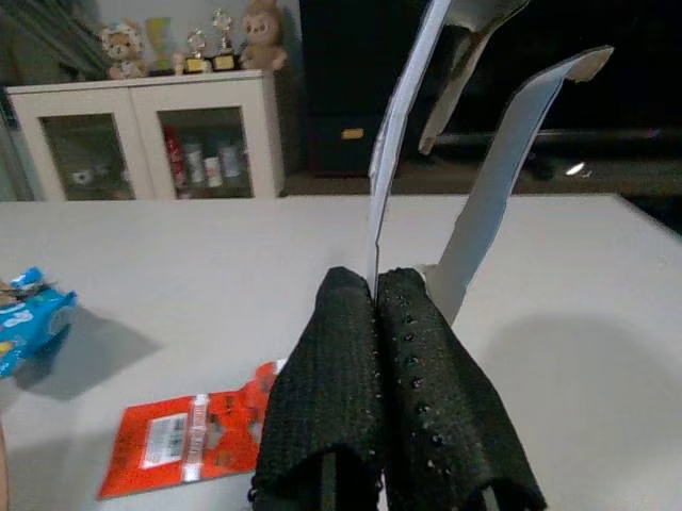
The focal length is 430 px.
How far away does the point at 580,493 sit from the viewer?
0.183m

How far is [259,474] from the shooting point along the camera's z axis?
60 millimetres

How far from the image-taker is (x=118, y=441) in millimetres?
226

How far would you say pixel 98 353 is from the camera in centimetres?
29.9

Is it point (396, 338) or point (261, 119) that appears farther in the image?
point (261, 119)

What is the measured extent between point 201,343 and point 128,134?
110.1cm

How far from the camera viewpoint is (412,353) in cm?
6.6

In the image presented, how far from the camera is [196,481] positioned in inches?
8.03

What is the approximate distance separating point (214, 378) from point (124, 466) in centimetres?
6.9

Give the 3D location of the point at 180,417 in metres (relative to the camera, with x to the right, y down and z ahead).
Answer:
(-0.089, 0.094, 0.240)

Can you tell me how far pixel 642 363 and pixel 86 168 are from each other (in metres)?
1.462

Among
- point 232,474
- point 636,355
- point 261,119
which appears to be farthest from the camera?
point 261,119

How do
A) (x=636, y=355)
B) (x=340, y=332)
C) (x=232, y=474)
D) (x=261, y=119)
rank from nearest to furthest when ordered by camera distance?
(x=340, y=332), (x=232, y=474), (x=636, y=355), (x=261, y=119)

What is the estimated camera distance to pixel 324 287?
0.087 m

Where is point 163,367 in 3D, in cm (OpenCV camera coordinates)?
(-11.6, 7.7, 28.2)

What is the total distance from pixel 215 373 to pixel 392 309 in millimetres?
224

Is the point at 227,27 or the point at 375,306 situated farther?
the point at 227,27

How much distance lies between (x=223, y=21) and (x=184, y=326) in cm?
132.5

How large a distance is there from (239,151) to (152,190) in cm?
28.0

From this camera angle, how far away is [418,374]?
63 millimetres

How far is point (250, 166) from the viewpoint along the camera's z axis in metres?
1.178

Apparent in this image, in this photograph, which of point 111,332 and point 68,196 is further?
point 68,196

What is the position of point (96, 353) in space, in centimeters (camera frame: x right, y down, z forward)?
(-17.0, 7.2, 29.9)
